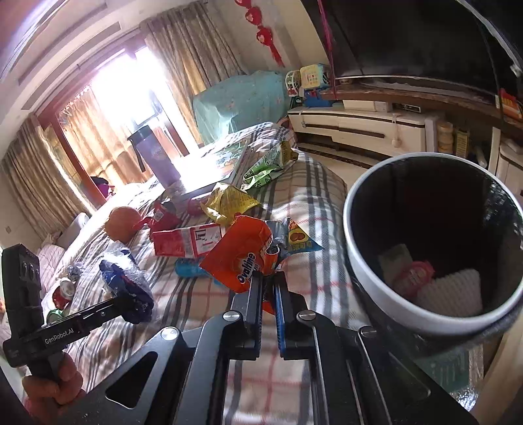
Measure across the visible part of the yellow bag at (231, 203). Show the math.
True span ≈ 5.2 cm
Endpoints: (216, 223), (242, 190)
Apparent span = √((242 − 216)² + (223 − 190)²) = 42 px
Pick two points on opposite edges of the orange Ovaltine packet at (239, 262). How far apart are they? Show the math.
True span ≈ 4.8 cm
Endpoints: (222, 284), (268, 227)
Apparent span = √((268 − 222)² + (284 − 227)²) = 73 px
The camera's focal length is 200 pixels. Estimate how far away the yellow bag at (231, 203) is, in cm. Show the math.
Depth = focal length × true span / apparent span = 200 × 5.2 / 42 = 24.8 cm
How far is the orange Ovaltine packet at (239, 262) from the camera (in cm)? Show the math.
Depth = focal length × true span / apparent span = 200 × 4.8 / 73 = 13.2 cm
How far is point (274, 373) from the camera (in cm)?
11.4
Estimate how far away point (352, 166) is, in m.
1.137
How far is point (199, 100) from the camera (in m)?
1.806
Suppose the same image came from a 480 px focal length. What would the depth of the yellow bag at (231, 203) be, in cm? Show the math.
Depth = focal length × true span / apparent span = 480 × 5.2 / 42 = 59.4 cm
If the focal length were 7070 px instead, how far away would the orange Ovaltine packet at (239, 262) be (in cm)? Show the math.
Depth = focal length × true span / apparent span = 7070 × 4.8 / 73 = 464.9 cm
